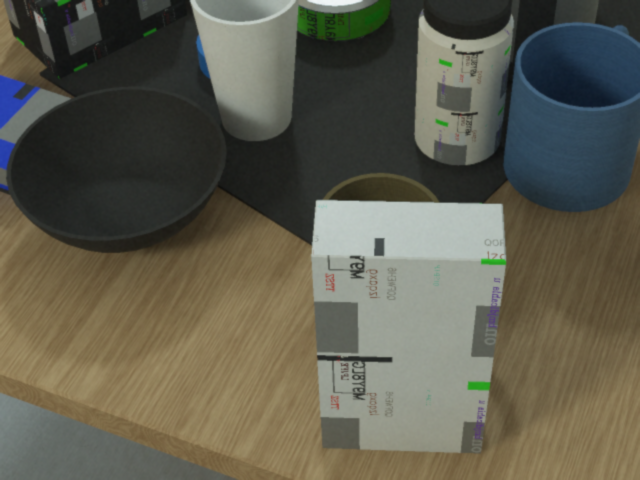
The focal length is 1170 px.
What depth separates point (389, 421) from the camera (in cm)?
64.5

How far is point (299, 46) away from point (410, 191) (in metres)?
0.271

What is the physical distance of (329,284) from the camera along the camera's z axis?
1.837 ft

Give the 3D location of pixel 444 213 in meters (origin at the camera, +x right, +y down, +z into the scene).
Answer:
(0.060, -0.013, 0.560)

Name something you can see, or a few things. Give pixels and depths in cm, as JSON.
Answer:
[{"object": "mug", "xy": [569, 138], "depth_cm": 73.6}, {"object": "cup", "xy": [250, 62], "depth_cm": 77.6}]

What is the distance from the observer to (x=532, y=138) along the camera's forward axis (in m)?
0.753

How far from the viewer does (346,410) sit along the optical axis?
2.098 feet

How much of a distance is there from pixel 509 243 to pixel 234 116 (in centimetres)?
21.2

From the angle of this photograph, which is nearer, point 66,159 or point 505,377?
point 505,377

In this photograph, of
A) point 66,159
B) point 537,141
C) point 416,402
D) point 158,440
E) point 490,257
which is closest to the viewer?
point 490,257

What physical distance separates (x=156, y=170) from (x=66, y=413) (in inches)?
7.39

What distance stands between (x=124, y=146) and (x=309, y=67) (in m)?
0.162

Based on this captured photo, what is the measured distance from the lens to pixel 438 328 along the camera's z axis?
580 millimetres

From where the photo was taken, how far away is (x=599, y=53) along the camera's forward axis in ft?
2.572

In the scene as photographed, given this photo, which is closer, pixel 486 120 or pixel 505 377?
pixel 505 377

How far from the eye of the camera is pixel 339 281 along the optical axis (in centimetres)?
55.8

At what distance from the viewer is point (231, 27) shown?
2.464 feet

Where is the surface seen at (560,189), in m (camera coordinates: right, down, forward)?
(0.158, -0.033, 0.770)
